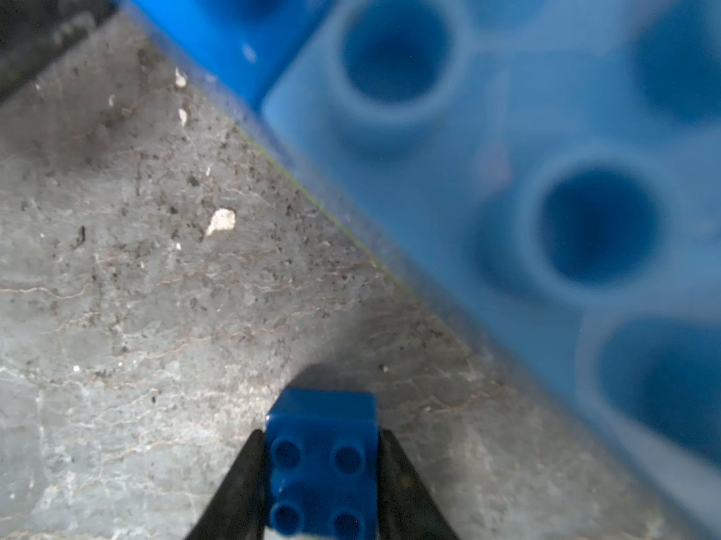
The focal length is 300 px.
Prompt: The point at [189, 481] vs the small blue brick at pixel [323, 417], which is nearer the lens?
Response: the small blue brick at pixel [323, 417]

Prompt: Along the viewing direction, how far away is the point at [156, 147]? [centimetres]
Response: 10.3 centimetres

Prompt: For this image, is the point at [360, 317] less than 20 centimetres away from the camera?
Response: yes

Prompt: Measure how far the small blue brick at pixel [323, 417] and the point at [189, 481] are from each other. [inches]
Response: 2.6 inches

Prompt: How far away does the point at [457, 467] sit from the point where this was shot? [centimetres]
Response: 10.2 centimetres

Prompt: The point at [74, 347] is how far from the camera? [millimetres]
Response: 104 millimetres

